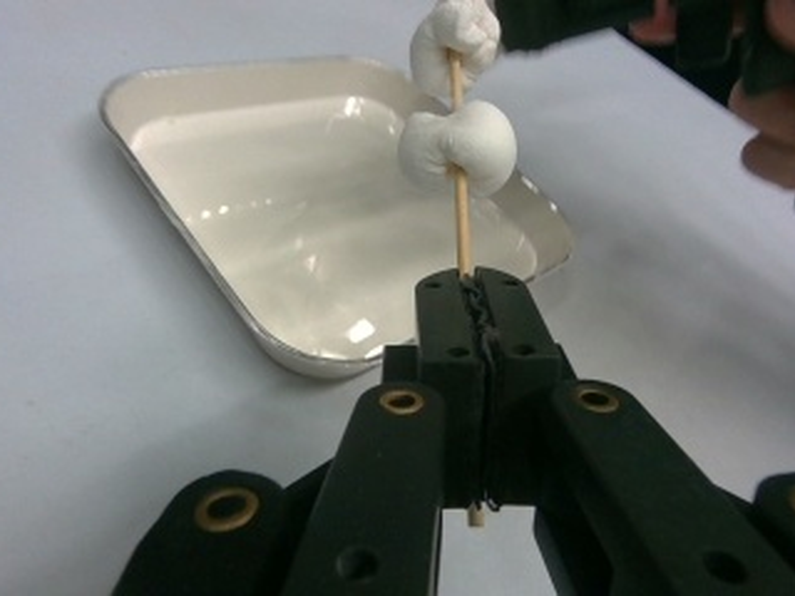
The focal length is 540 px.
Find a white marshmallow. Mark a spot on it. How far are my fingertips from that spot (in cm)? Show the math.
Where the fingertips would meet: at (463, 329), depth ~ 11.2 cm
White marshmallow: at (468, 140), depth ~ 12.6 cm
Forward = object depth - fingertip depth = 12.6 - 11.2 = 1.4 cm
Right of the fingertips ~ 0.2 cm
Down from the fingertips ~ -4.3 cm
Straight-line distance = sqrt(forward**2 + right**2 + down**2) = sqrt(1.4**2 + 0.2**2 + (-4.3)**2) = 4.5 cm
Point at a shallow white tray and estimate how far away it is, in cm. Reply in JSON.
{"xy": [259, 142], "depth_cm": 22.7}
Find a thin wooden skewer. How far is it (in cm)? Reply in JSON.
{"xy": [453, 55], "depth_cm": 12.0}
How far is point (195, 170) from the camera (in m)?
0.20
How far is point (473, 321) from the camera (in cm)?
9.4
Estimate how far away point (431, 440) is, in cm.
6.5
